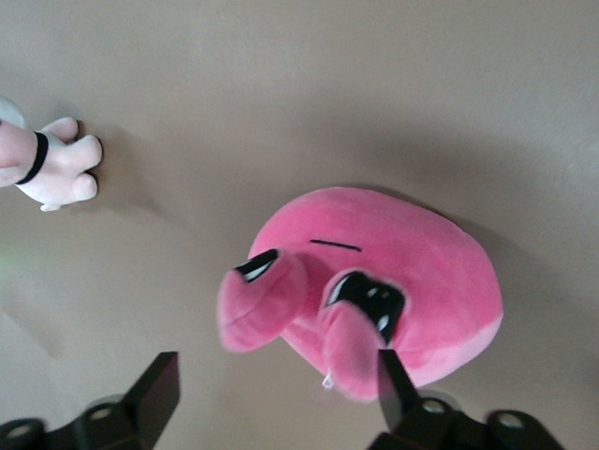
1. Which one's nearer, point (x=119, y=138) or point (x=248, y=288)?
point (x=248, y=288)
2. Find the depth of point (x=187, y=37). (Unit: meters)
around 0.403 m
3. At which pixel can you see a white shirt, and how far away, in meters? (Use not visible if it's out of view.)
not visible
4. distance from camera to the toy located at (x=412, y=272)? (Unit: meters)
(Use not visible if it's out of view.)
around 0.185 m
